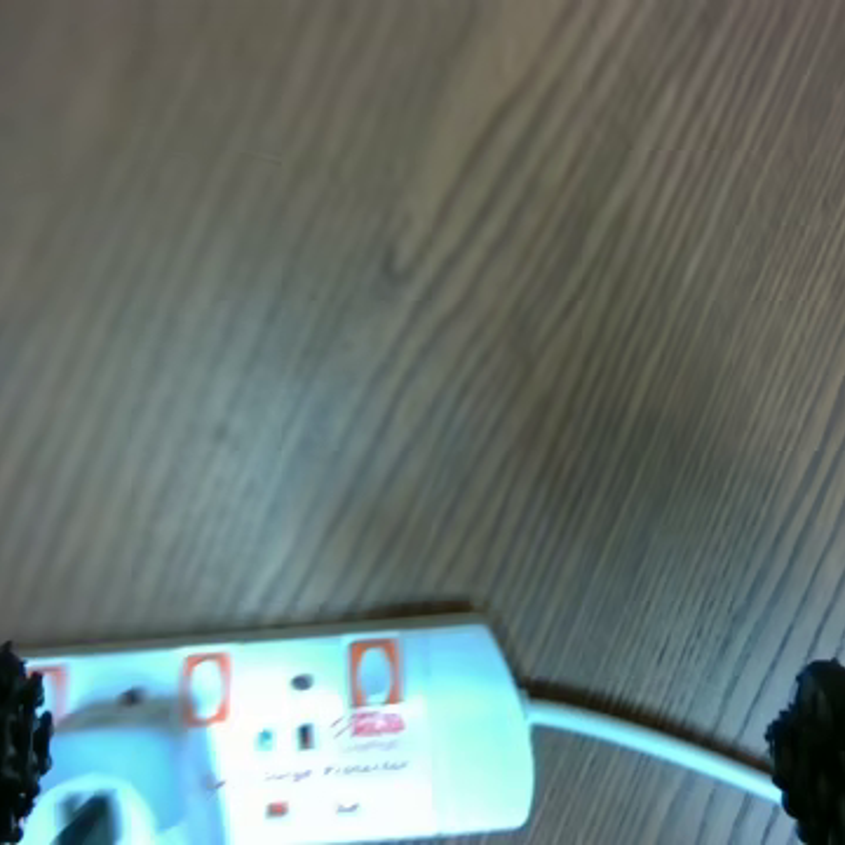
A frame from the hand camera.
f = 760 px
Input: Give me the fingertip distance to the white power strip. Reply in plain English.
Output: Measured at the fingertips, my distance to the white power strip is 0.161 metres.
